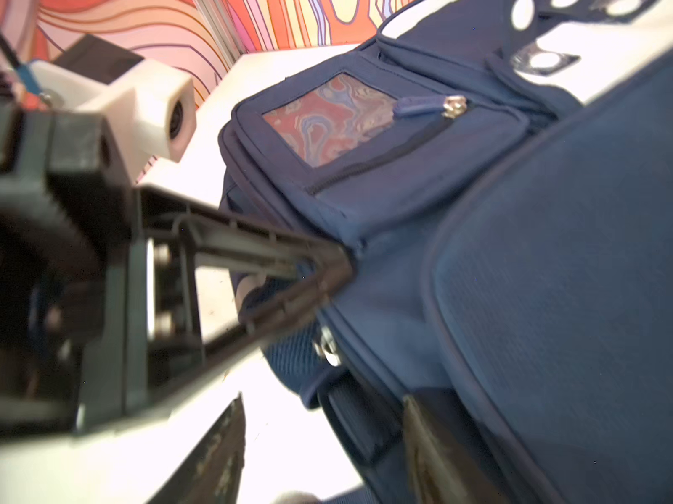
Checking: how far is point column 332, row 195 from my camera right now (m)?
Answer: Approximately 0.134 m.
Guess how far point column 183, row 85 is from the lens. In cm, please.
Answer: Approximately 13.7 cm.
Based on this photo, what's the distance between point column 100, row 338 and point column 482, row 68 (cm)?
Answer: Approximately 21.7 cm.
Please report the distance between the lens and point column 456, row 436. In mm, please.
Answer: Approximately 76 mm.
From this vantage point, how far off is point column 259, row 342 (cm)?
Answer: Approximately 9.6 cm.
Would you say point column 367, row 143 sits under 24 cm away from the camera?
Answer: Yep.
